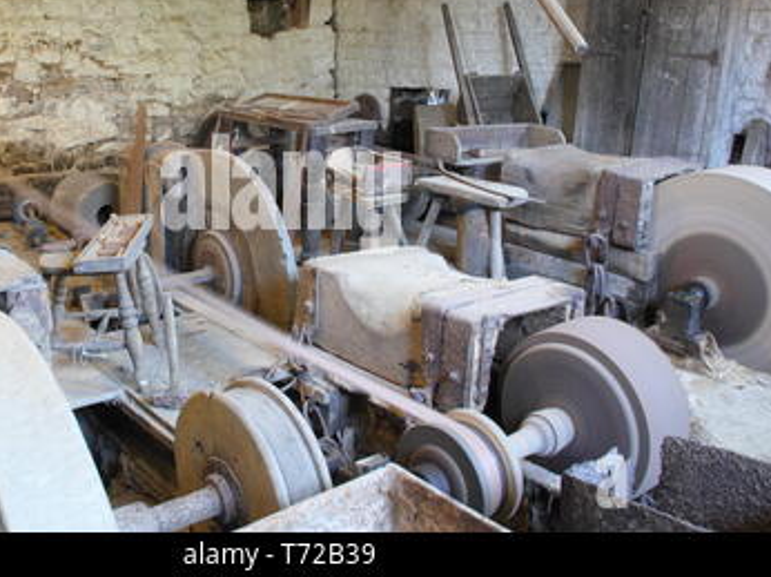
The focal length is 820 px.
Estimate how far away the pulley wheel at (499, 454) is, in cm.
197.6
